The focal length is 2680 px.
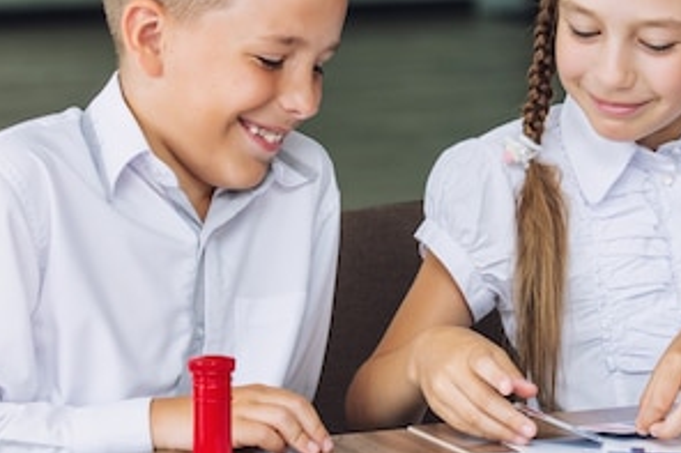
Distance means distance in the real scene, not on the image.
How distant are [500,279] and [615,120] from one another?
0.20m

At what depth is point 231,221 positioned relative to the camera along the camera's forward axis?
2506 mm

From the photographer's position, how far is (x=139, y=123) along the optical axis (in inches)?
96.2

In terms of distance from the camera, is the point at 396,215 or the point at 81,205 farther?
the point at 396,215

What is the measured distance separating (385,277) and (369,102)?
1752 millimetres

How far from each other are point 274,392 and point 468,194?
497mm

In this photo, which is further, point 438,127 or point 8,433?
point 438,127

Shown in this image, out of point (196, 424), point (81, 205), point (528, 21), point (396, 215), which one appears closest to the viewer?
point (196, 424)

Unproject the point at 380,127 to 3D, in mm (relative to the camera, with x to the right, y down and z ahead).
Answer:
(68, -168, 4555)

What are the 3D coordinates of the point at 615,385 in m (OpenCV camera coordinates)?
(0.27, 0.15, 2.59)

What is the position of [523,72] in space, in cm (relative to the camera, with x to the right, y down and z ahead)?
(31, -26, 453)

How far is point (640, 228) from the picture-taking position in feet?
8.52

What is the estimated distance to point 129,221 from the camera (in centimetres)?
243

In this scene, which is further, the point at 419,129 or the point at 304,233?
the point at 419,129

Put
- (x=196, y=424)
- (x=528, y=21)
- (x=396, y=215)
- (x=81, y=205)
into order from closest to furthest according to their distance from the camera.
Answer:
1. (x=196, y=424)
2. (x=81, y=205)
3. (x=396, y=215)
4. (x=528, y=21)

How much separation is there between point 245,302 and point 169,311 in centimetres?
8

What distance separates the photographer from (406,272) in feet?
9.26

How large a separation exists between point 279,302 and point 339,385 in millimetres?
298

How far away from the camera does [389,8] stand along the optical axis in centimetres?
445

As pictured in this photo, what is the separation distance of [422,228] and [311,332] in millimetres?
151

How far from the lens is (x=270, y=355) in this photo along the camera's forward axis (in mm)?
2518

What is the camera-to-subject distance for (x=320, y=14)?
2399mm

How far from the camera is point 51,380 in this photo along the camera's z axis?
242cm
